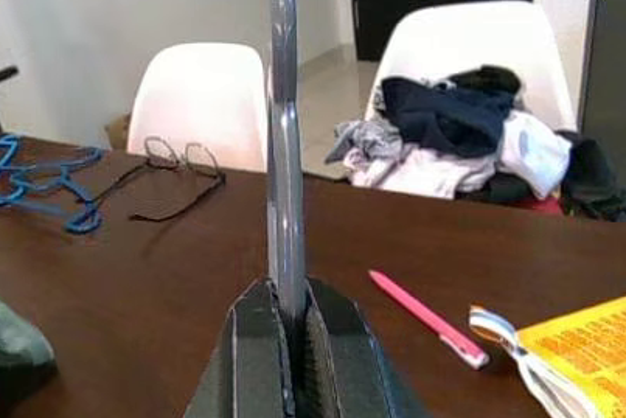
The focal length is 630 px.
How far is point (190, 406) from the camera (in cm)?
8.2
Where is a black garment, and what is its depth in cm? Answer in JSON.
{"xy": [457, 120], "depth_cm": 90.2}
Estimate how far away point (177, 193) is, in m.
0.755
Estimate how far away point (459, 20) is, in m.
1.077
